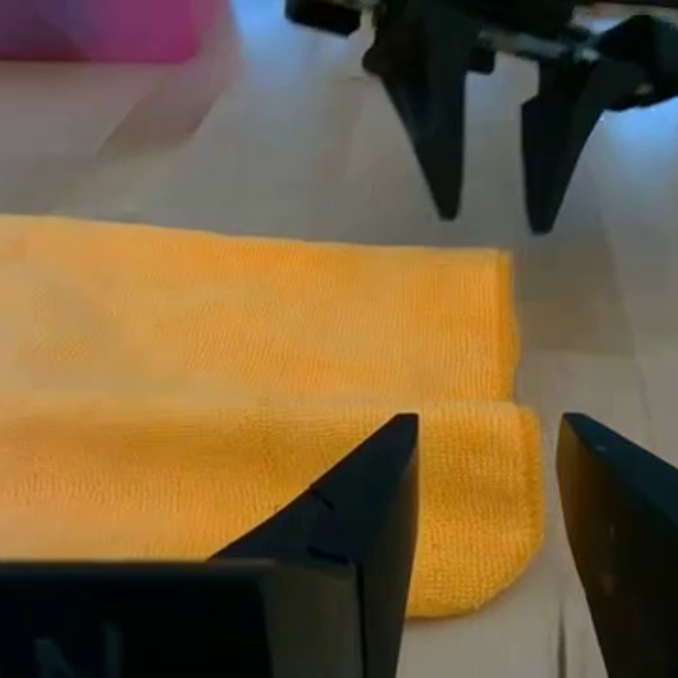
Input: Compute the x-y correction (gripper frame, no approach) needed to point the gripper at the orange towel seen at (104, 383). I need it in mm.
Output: Go 132 mm left and 36 mm down.
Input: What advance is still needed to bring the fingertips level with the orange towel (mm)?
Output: 112 mm along the approach axis.
